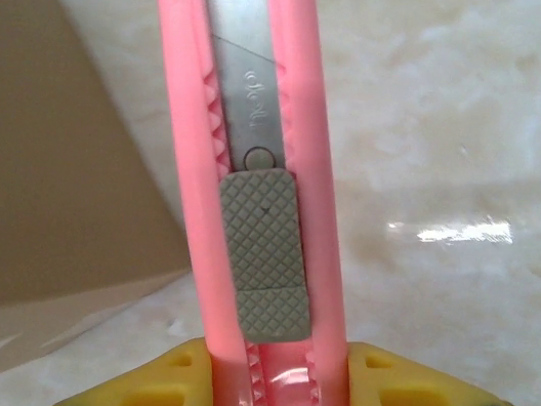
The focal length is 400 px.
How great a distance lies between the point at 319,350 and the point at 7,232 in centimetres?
10.8

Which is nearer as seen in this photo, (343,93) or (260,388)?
(260,388)

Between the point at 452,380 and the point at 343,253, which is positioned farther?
the point at 343,253

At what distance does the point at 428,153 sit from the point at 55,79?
20.9 cm

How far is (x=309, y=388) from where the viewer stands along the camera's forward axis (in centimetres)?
8.0

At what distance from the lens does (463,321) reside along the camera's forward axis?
22.3 cm

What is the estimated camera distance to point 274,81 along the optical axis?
67 mm

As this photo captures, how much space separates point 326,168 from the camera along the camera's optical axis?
7.0cm

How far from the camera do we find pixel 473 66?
0.230m

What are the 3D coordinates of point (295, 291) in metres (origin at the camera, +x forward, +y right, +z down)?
(0.072, 0.004, 0.016)

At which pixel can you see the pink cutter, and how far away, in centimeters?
(260, 167), 7.1 centimeters

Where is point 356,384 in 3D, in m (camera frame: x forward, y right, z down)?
(0.074, 0.016, 0.034)

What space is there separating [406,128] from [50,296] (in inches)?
7.84

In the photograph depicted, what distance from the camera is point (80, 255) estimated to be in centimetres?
15.8

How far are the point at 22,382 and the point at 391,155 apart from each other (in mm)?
297

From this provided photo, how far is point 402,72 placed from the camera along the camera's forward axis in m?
0.239

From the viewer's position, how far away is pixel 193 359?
8.2 cm
